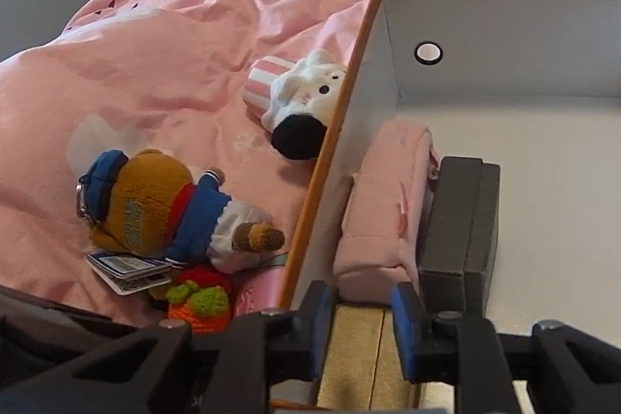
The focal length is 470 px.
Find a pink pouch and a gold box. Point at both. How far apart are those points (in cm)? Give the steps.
Pink pouch: at (388, 211), depth ≈ 22.1 cm
Gold box: at (359, 359), depth ≈ 20.6 cm
Difference across the image ≈ 7.0 cm
Depth difference = 22.1 - 20.6 = 1.5 cm
Straight-line distance = √(difference across the image² + depth difference²) = √(7.0² + 1.5²) = 7.2 cm
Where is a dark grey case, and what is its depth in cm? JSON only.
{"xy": [464, 223], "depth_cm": 22.7}
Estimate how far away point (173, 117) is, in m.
0.369
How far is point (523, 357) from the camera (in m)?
0.087
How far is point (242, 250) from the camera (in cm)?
25.8
